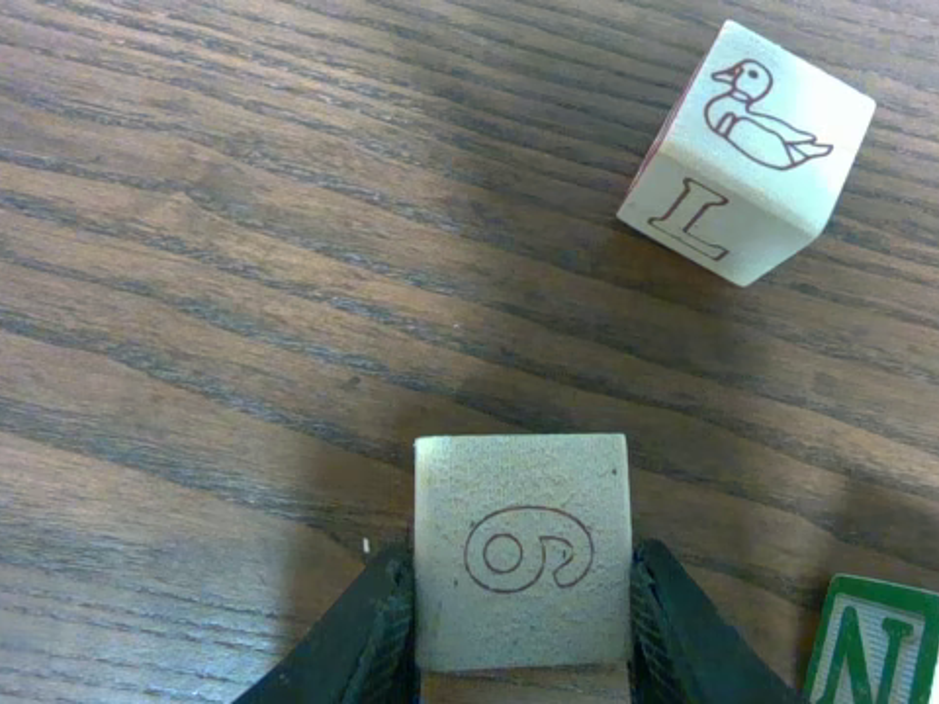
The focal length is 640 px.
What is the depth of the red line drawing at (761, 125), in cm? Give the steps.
Physical span ~ 2.0 cm
Edge pixels: (718, 73), (795, 166)
Span in pixels = sqrt((795 - 718)**2 + (166 - 73)**2) = 121 px
Distance = focal length * physical span / span in pixels = 640 * 2.0 / 121 = 10.6 cm
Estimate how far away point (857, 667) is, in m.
0.104
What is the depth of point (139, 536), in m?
0.107
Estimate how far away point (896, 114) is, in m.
0.146
